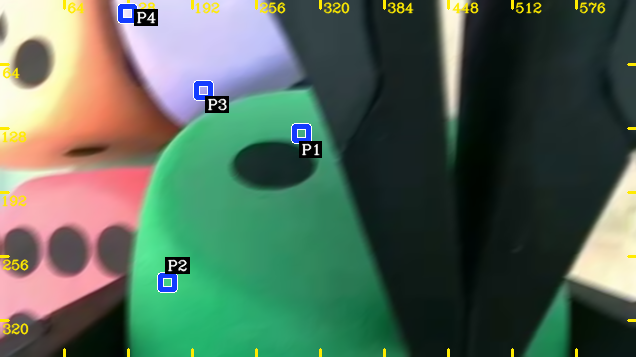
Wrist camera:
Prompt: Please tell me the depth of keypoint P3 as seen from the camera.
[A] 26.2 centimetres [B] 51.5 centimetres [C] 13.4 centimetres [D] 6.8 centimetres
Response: C

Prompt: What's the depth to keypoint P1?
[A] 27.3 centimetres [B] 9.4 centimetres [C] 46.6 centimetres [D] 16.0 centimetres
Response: B

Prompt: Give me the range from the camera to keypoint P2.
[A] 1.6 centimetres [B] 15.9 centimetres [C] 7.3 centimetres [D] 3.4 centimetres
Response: C

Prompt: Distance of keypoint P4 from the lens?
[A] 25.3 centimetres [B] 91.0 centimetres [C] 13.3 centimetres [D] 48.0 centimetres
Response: C

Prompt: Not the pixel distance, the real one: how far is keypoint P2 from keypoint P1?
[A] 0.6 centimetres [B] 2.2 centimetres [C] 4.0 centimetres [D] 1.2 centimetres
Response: C

